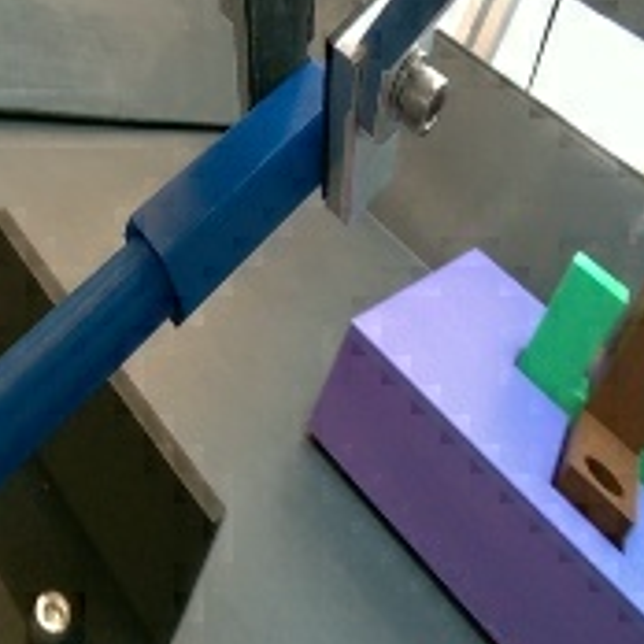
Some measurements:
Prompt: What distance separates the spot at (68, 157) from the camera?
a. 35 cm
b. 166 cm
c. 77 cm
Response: a

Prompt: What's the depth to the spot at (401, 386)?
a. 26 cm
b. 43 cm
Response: a

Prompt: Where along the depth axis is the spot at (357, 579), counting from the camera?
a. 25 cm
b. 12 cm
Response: a

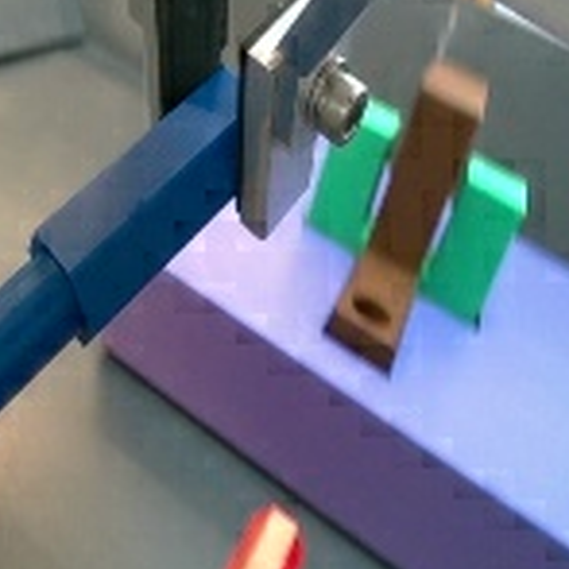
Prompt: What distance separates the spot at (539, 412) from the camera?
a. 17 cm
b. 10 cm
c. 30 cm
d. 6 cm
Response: c

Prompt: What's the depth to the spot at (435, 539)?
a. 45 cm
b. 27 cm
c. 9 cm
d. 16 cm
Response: b

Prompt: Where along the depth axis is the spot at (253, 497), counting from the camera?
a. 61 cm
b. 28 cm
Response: b

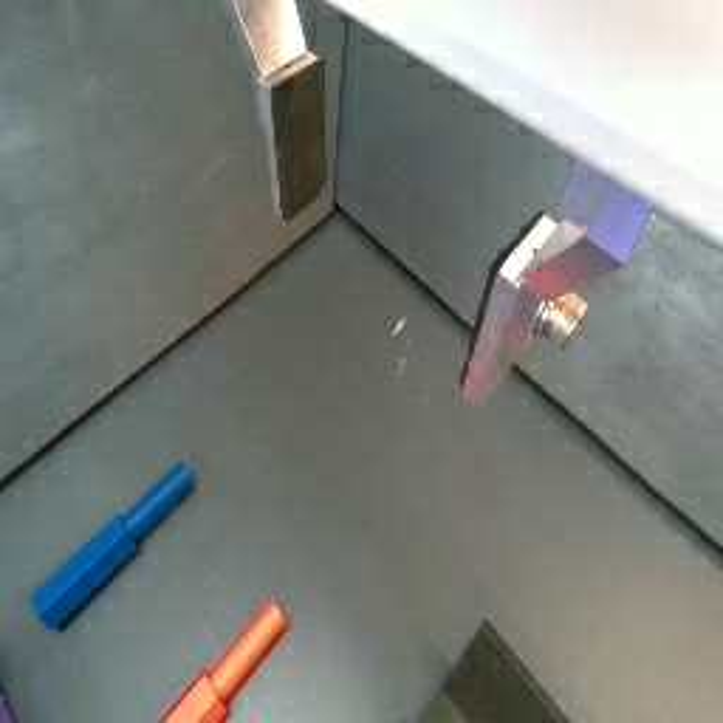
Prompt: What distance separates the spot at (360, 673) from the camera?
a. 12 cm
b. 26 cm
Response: b

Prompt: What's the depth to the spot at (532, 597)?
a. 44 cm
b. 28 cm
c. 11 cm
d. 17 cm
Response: b

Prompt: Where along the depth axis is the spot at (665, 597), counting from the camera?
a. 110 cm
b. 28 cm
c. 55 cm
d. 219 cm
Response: b

